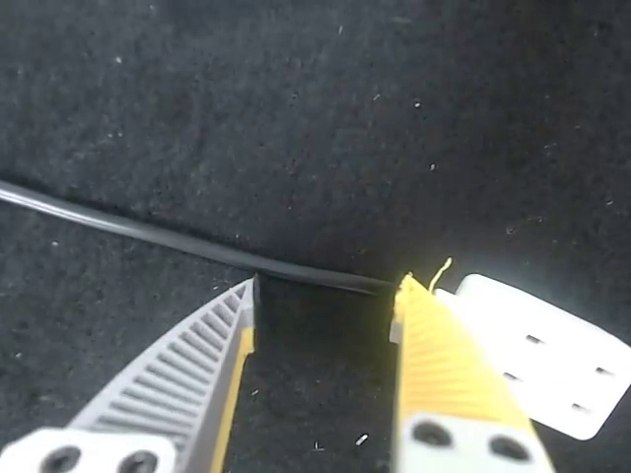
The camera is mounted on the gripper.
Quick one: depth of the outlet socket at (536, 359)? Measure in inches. 4.7 in
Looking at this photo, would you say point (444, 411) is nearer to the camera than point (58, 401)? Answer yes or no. Yes
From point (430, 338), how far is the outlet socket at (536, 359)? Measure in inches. 1.6 in
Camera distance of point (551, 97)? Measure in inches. 4.9 in
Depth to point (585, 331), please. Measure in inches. 4.7 in
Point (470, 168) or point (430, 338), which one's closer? Point (430, 338)
